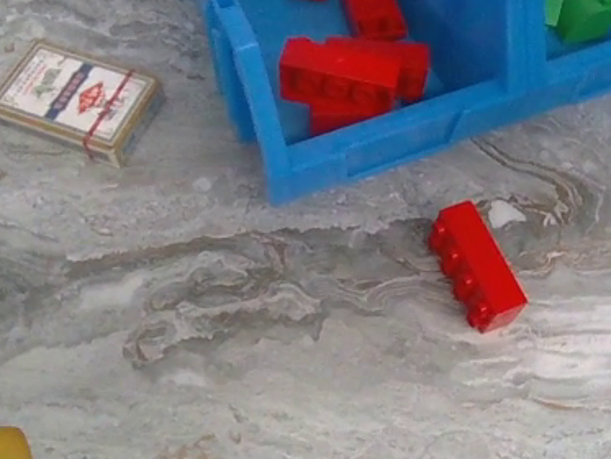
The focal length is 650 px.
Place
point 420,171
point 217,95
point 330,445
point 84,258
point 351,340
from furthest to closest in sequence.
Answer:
1. point 217,95
2. point 420,171
3. point 84,258
4. point 351,340
5. point 330,445

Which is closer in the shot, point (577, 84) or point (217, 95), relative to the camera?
point (577, 84)

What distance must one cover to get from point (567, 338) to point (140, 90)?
286 mm

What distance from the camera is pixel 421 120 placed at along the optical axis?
0.334 m

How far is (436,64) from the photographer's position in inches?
16.16

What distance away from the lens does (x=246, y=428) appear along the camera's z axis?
321mm

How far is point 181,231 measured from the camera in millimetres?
371

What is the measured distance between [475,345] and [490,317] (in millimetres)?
27

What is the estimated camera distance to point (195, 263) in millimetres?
362

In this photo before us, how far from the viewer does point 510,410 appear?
0.324m

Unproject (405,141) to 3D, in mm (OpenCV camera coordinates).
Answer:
(54, -47, 345)

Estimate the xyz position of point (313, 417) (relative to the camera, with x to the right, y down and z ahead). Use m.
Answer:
(0.004, 0.094, 0.324)

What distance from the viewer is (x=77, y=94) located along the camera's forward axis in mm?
393

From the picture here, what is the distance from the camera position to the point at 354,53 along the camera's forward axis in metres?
0.350

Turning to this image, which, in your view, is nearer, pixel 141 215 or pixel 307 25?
pixel 141 215

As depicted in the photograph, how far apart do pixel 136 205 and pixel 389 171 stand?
0.494 ft

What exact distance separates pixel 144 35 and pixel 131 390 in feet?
0.788
